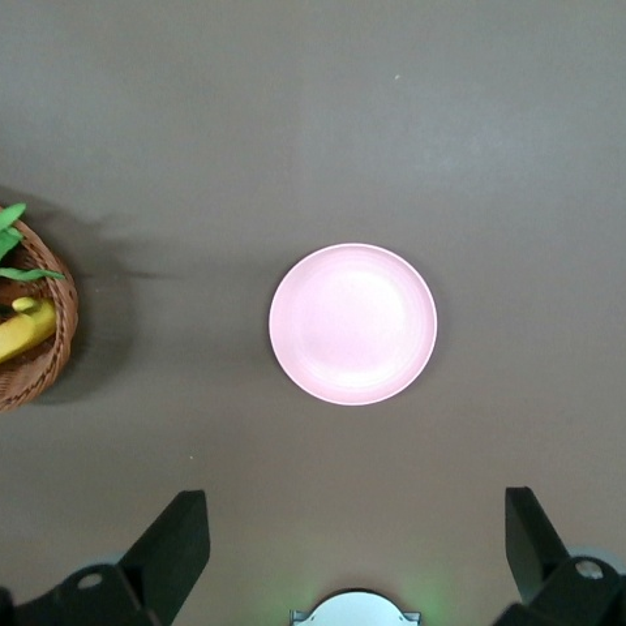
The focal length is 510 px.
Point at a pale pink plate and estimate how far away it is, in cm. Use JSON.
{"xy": [355, 325], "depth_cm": 61.3}
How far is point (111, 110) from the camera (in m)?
0.551
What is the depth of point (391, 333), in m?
0.618
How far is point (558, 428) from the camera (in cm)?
66.6
